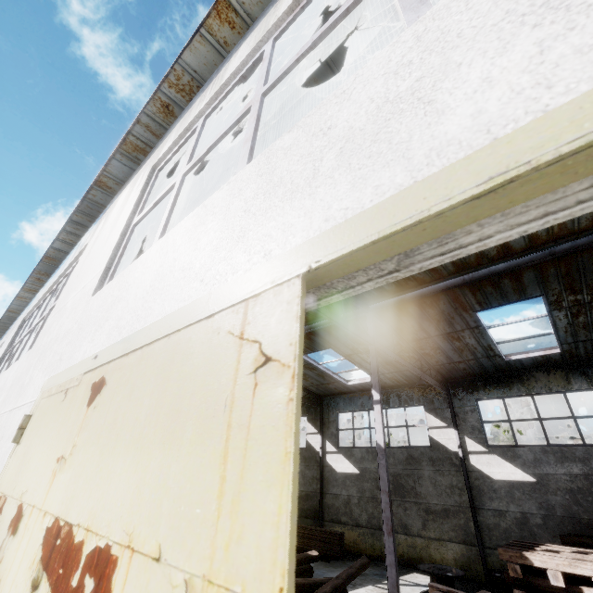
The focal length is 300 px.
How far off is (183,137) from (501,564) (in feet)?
56.9

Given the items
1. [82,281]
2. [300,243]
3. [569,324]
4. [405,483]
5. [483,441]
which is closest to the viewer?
[300,243]

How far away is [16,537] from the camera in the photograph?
1443mm

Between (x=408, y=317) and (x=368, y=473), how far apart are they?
401 inches

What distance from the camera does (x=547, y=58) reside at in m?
0.64

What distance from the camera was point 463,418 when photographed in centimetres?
1429

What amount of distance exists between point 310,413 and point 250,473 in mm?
21000

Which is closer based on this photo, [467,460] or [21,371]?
[21,371]

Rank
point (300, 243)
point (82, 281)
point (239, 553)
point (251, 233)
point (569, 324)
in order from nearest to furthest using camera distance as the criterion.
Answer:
point (239, 553), point (300, 243), point (251, 233), point (82, 281), point (569, 324)

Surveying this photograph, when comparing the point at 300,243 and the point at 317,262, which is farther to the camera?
the point at 300,243

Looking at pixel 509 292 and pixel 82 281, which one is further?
pixel 509 292

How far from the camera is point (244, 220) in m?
1.33

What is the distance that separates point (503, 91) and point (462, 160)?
23 cm

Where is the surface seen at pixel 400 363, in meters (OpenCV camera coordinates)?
(4.01, 2.59, 11.41)

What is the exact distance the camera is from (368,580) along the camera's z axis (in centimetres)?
1141

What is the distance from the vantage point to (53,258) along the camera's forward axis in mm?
7660

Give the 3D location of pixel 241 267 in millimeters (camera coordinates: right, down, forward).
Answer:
(-216, -114, 1161)

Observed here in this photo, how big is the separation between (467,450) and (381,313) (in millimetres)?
8406

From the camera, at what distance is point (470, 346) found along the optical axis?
12344mm

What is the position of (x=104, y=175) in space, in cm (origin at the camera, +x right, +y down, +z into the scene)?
(-348, -219, 537)

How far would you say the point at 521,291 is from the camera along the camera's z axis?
9.21 m

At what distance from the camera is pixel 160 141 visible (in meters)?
4.63

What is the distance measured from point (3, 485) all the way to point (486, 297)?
444 inches
